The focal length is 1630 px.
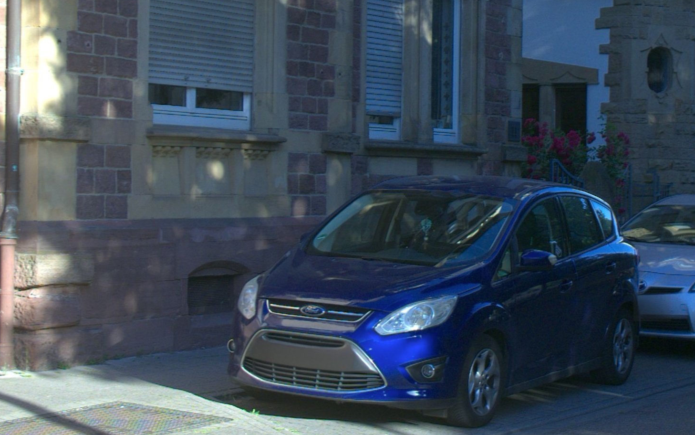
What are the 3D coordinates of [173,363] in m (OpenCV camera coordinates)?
(-1.42, 1.18, 13.34)

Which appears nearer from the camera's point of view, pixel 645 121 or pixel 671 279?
pixel 671 279

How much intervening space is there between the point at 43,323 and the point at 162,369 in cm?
132

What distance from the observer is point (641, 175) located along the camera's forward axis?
79.0ft

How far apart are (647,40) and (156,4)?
12.6 metres

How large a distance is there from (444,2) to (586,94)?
7705mm

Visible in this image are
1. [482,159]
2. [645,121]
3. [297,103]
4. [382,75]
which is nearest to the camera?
[297,103]

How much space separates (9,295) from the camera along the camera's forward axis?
39.7 feet

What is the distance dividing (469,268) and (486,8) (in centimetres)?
778

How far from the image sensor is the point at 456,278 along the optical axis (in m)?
10.9

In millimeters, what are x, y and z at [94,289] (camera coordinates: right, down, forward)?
(-1924, 545, 12413)

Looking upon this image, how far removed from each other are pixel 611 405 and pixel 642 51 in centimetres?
1242

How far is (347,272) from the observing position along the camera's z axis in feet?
36.2

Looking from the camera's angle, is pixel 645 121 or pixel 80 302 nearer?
pixel 80 302

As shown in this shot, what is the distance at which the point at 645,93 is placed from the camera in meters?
24.2

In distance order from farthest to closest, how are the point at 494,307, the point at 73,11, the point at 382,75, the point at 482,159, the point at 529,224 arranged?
the point at 482,159, the point at 382,75, the point at 73,11, the point at 529,224, the point at 494,307

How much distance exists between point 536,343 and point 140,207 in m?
3.61

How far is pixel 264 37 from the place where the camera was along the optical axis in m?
14.8

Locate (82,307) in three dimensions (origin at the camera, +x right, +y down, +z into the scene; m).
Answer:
(-2.02, 0.68, 12.44)

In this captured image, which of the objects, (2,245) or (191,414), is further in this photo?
(2,245)

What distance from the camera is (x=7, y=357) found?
12.0 m

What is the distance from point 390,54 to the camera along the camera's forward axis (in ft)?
56.2

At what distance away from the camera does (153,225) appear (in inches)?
522
